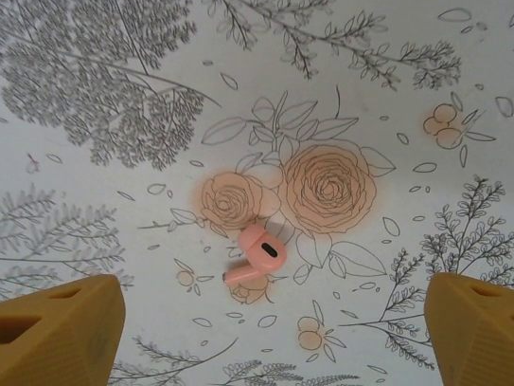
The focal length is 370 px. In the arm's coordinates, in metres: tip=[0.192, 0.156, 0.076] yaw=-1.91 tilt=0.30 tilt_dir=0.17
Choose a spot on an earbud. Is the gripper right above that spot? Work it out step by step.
Earbud: at (266, 252)
Going straight down, the gripper lands at: (297, 208)
Gap right in the image ~ -0.012 m
Gap up in the image ~ -0.015 m
Image right, in the arm's axes = (cos(yaw), sin(yaw)) = (cos(-1.91), sin(-1.91)) = (-0.333, -0.943)
Image up, in the arm's axes = (-sin(yaw), cos(yaw)) = (0.943, -0.333)
Move = gap right * image right + gap up * image up = -0.012 * (-0.333, -0.943) + (-0.015) * (0.943, -0.333) = (-0.010, 0.016) m
Goal = tip + move = (0.192, 0.156) + (-0.010, 0.016) = (0.182, 0.172) m
Length of the move = sqrt((-0.010)**2 + 0.016**2) = 0.019 m
Lined up (within 0.02 m)? 0.019 < 0.02, so yes
